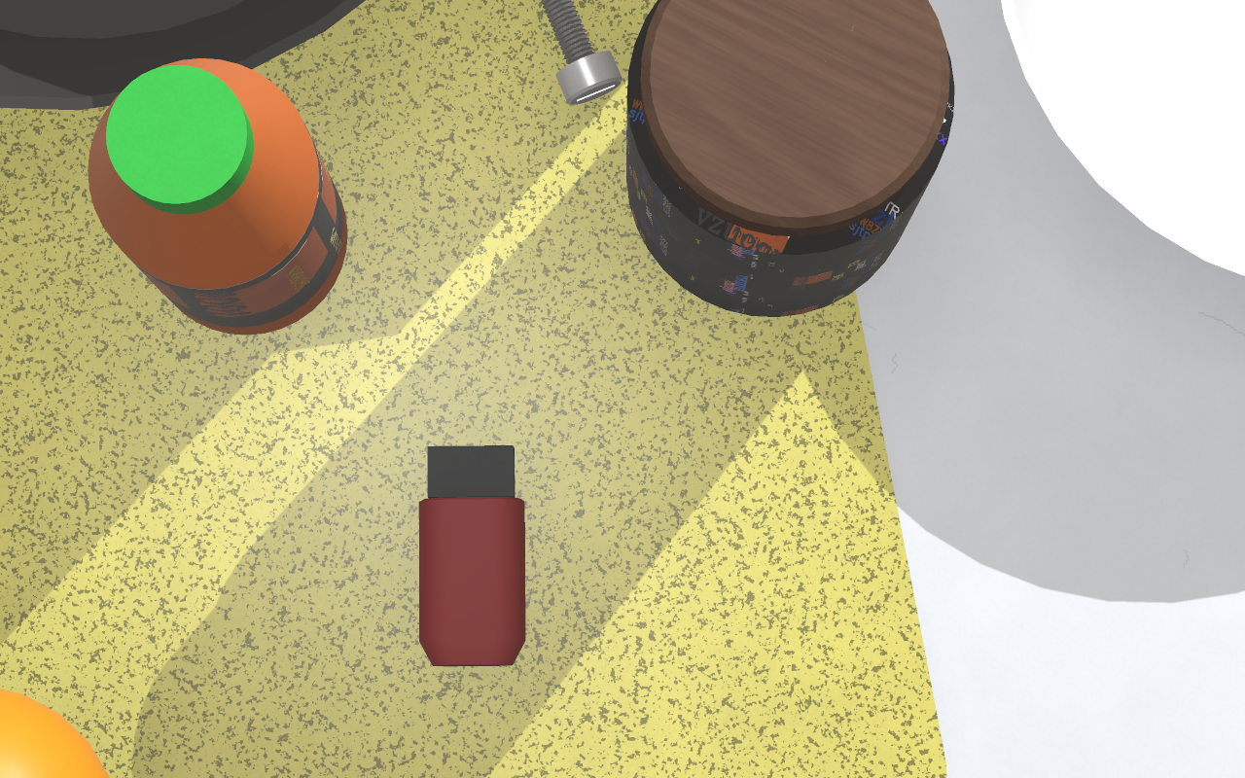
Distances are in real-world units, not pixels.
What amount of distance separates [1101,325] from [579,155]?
0.139 meters

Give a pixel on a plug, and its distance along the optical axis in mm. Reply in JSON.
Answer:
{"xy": [472, 558], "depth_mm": 785}

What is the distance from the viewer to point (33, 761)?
0.737 m

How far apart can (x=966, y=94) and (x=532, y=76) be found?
4.34 inches

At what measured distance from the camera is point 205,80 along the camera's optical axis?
68.3cm

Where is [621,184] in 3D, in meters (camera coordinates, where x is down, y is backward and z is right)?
(-0.052, -0.812, 0.000)

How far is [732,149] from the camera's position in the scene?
688 millimetres

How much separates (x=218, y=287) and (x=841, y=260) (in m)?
0.142

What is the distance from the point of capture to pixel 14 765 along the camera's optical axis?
28.87 inches

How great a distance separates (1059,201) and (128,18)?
0.788ft

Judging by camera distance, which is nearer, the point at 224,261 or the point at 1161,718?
the point at 224,261

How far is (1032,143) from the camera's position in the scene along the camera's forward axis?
0.814m

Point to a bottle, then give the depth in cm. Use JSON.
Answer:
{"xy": [219, 195], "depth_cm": 68.6}

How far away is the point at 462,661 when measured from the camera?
30.86 inches

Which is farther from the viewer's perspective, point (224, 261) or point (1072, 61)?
point (1072, 61)

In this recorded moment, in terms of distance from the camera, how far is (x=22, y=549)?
801 mm

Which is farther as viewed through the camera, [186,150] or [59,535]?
[59,535]

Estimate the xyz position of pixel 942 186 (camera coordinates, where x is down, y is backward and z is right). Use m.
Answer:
(-0.051, -0.813, 0.081)

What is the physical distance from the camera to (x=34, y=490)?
2.634 ft
